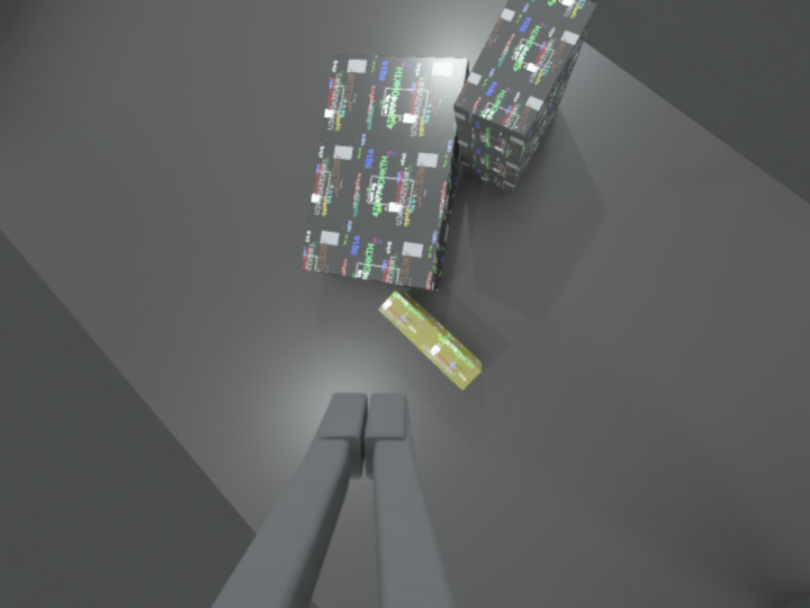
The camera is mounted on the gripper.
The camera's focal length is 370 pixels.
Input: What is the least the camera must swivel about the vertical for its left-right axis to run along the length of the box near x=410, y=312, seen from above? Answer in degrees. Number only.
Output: 43
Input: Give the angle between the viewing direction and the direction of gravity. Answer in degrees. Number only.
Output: 12
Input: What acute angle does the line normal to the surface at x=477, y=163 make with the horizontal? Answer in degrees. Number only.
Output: 0
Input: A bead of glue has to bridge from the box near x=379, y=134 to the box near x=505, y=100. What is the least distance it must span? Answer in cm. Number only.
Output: 0.5
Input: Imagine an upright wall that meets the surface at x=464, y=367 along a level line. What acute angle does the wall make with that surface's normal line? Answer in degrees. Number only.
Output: 1
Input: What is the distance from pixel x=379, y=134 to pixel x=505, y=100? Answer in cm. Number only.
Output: 14.4
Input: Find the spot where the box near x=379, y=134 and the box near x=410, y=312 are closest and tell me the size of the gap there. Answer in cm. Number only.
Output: 0.6
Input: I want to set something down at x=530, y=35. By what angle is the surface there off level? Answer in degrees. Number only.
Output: 0
